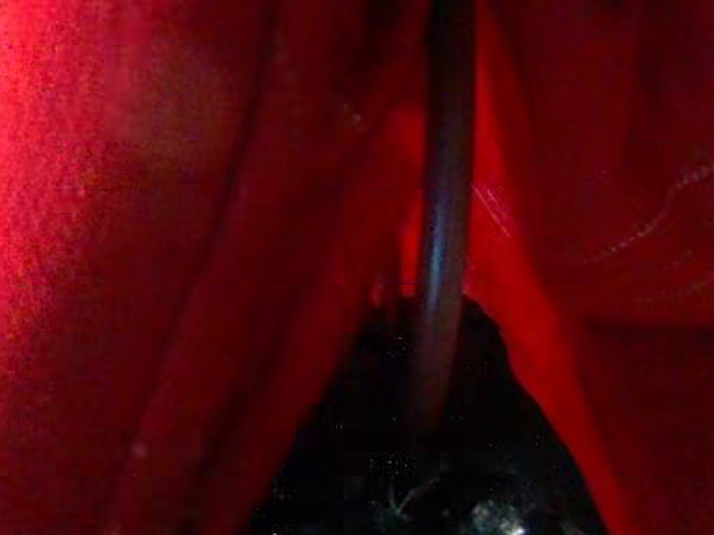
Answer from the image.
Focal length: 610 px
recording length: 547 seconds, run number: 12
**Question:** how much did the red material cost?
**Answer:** the photo can't show what it cost.

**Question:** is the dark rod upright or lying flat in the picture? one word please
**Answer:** upright

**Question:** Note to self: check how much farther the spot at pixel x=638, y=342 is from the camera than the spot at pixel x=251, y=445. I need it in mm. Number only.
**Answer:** 37

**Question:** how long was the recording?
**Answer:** 547 seconds

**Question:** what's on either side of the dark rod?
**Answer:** red material

